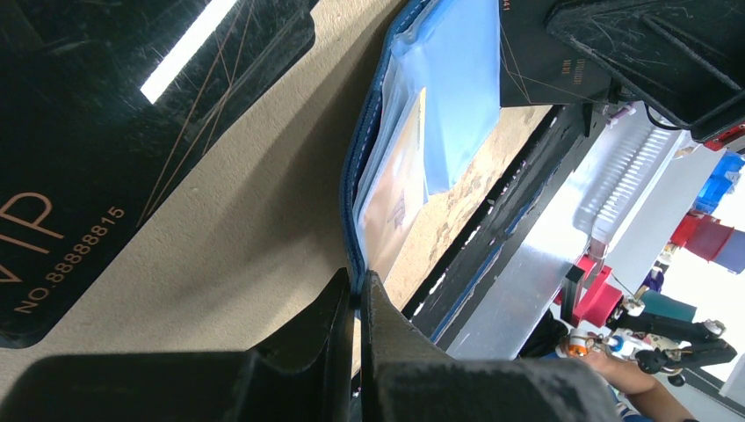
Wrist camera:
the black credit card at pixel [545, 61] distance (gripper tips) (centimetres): 13.6
